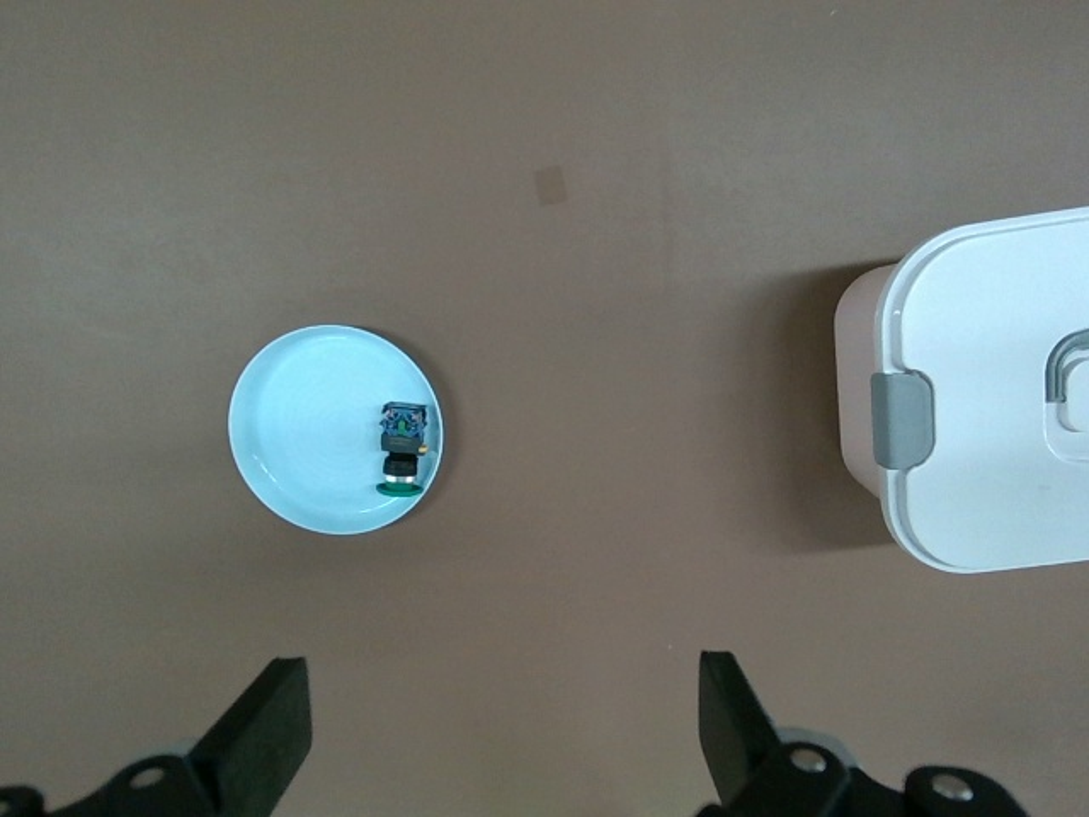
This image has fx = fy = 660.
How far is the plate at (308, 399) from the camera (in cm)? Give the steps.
Real size ≈ 18.5 cm
Edge pixels: (228, 429), (441, 429)
Apparent size = 441 - 228 = 213 px
Depth = focal length * real size / apparent size = 660 * 18.5 / 213 = 57.3 cm
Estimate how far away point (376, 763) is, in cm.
64.9
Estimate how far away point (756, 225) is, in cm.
55.7
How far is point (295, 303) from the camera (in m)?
0.567
